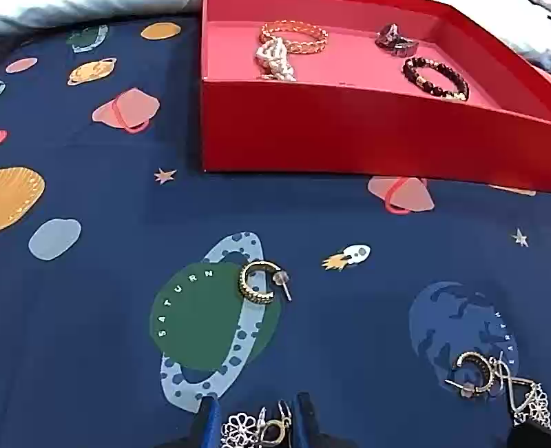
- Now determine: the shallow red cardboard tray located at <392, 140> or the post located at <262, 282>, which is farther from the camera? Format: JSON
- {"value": "shallow red cardboard tray"}
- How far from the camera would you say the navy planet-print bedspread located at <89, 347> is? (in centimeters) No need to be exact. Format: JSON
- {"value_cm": 13}
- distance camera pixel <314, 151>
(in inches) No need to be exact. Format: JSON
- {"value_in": 8}
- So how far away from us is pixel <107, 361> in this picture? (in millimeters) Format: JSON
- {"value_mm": 130}
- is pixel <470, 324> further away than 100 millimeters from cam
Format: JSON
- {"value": true}
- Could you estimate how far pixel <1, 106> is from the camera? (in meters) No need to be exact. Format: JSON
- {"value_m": 0.25}
